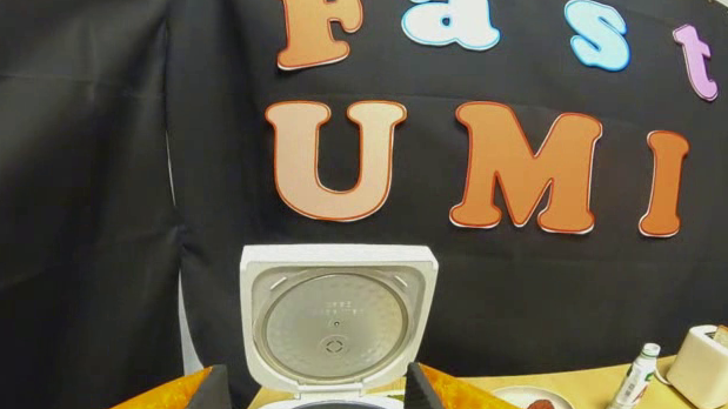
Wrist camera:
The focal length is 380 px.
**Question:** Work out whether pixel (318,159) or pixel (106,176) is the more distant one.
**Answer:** Pixel (318,159).

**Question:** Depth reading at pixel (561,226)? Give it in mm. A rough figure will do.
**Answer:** 825 mm.

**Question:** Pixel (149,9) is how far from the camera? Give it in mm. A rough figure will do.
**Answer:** 796 mm.

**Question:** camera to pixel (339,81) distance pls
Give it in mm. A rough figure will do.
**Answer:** 868 mm.

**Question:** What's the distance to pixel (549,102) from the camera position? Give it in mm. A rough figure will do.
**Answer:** 805 mm.

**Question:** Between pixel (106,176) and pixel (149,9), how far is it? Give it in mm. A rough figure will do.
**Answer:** 570 mm.

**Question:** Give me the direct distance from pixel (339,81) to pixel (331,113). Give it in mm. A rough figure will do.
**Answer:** 93 mm.

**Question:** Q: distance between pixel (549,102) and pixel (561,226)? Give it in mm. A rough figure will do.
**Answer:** 335 mm.

